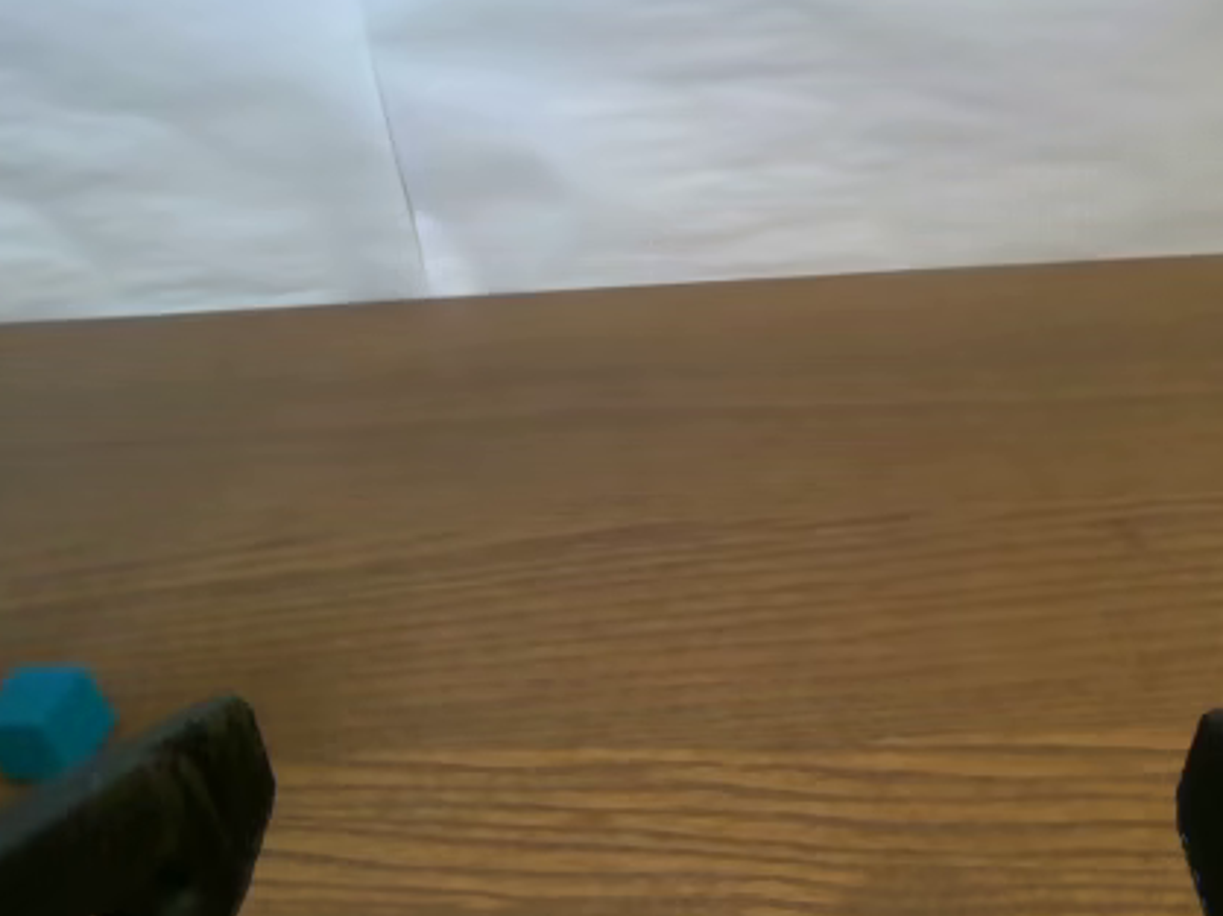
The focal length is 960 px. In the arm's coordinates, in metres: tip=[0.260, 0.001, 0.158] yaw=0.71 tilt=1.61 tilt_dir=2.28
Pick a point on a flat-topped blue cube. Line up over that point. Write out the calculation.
Flat-topped blue cube: pixel (42, 721)
Where the gripper would land: below the picture
Gap right in the picture ~ -0.244 m
Gap up in the picture ~ 0.133 m
Picture right, in the arm's axes = (cos(yaw), sin(yaw)) = (cos(0.71), sin(0.71)) = (0.758, 0.652)
Picture up, in the arm's axes = (-sin(yaw), cos(yaw)) = (-0.652, 0.758)
Move = gap right * picture right + gap up * picture up = -0.244 * (0.758, 0.652) + 0.133 * (-0.652, 0.758) = (-0.272, -0.058) m
New position = tip + move = (0.260, 0.001) + (-0.272, -0.058) = (-0.012, -0.057) m
Length of the move = sqrt((-0.272)**2 + (-0.058)**2) = 0.278 m
Lined up before moving (within 0.02 m)? 0.278 >= 0.02, so no
